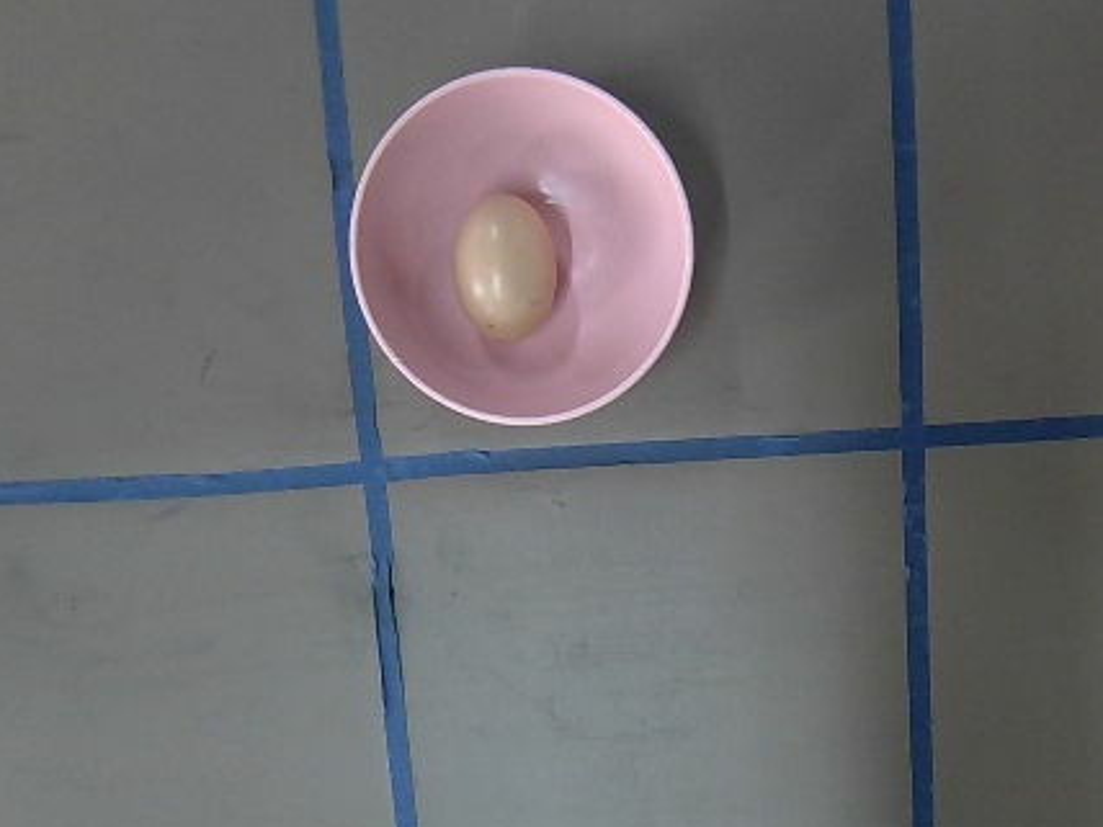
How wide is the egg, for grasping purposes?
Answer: 4.3 centimetres
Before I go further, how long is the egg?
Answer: 6.0 centimetres
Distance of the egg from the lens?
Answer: 49.3 centimetres
